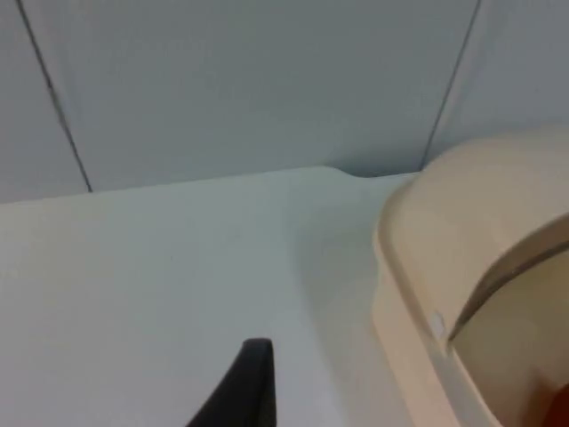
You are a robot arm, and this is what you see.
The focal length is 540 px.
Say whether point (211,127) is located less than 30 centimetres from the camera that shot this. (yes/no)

no

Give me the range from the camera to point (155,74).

51.3 centimetres

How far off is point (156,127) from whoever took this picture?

56.4 centimetres

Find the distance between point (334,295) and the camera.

54.4 centimetres

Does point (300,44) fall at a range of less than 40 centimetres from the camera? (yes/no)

no

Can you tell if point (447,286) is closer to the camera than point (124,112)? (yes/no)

yes

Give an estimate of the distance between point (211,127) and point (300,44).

13.1 centimetres

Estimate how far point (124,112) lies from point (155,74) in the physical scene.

5.6 centimetres

